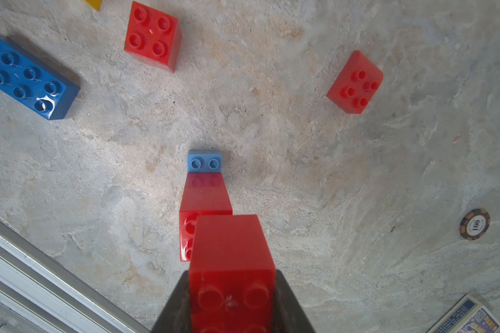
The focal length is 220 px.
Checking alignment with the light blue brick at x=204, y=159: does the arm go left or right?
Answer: left
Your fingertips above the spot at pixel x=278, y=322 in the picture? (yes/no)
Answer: Yes.
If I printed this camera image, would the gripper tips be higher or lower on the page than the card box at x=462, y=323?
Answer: Higher.
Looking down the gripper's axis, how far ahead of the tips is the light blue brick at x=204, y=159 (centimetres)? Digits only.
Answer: 11.5
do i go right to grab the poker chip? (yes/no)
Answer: Yes.
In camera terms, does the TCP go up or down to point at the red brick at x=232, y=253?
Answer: up
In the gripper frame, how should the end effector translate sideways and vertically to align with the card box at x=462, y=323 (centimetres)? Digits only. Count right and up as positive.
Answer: (31.4, -23.3)
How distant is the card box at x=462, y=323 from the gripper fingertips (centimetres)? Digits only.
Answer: 40.6
